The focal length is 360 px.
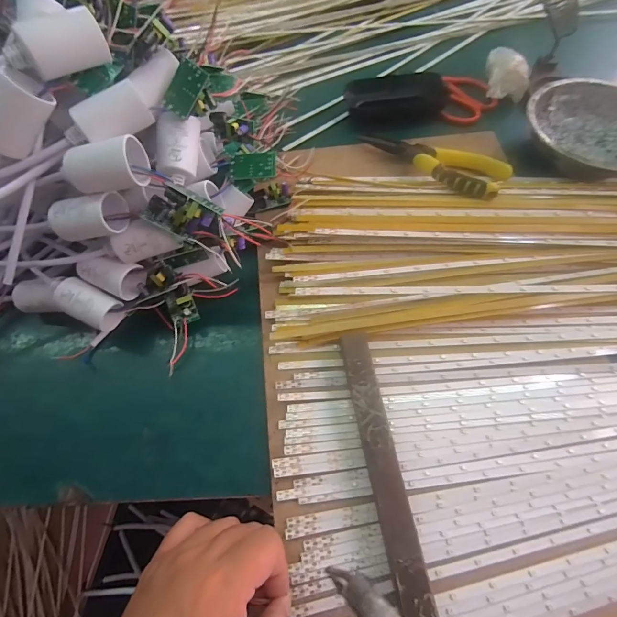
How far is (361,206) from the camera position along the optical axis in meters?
0.32

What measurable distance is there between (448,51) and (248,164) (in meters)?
0.35

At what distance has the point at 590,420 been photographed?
0.843 feet

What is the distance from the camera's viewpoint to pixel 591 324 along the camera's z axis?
28.8 centimetres

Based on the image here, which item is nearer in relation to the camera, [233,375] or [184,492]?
[184,492]

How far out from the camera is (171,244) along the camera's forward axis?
0.26 meters

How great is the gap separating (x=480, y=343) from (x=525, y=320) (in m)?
0.04

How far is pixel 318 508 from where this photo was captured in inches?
9.46

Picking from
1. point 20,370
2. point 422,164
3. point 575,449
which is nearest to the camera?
point 575,449

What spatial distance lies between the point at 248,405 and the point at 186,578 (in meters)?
0.11

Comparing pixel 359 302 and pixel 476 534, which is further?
pixel 359 302

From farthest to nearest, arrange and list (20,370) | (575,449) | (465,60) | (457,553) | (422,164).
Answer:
1. (465,60)
2. (422,164)
3. (20,370)
4. (575,449)
5. (457,553)

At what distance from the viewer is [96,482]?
25.5cm

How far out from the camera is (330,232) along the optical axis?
0.30m

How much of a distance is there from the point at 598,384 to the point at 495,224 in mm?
145

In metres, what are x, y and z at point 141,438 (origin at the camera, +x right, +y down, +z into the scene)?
(-0.123, 0.096, 0.267)

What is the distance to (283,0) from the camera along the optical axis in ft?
1.69

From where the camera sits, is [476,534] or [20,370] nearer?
[476,534]

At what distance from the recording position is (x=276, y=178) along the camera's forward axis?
1.189ft

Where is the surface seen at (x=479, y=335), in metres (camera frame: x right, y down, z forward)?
(0.135, 0.021, 0.287)

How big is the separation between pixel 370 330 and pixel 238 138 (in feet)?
0.65

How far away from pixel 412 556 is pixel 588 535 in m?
0.12

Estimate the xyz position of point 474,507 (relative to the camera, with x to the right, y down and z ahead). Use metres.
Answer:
(0.108, 0.129, 0.237)
